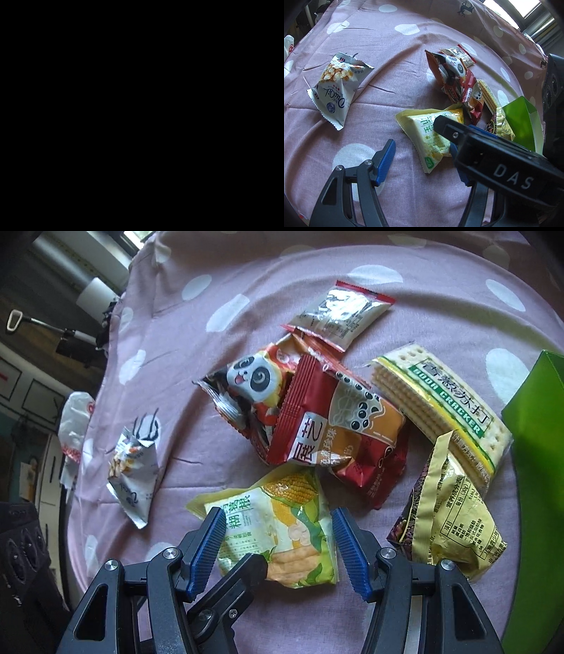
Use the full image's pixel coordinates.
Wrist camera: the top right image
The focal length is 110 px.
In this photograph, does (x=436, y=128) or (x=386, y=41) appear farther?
(x=386, y=41)

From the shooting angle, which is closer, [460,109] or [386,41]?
[460,109]

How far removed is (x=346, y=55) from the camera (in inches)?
3.78

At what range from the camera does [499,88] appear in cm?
25.5

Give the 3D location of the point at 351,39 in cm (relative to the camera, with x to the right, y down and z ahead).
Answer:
(-15.1, -15.5, 14.2)

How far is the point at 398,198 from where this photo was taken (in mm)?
92

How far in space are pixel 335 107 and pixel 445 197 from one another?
17.3 centimetres

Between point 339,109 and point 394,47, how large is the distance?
5.93 inches

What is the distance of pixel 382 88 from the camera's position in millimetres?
138

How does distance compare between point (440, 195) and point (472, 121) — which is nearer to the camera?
point (440, 195)

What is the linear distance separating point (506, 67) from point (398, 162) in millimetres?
565

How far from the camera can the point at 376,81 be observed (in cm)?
13.8

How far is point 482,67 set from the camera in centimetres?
25.3

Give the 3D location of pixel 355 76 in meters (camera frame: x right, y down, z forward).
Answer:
(-0.076, -0.042, 0.095)

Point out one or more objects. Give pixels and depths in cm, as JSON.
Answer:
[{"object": "white pack", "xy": [334, 87], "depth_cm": 8.0}]

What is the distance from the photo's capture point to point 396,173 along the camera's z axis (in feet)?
0.345

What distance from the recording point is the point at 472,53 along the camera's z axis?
0.837ft

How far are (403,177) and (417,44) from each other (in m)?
0.224
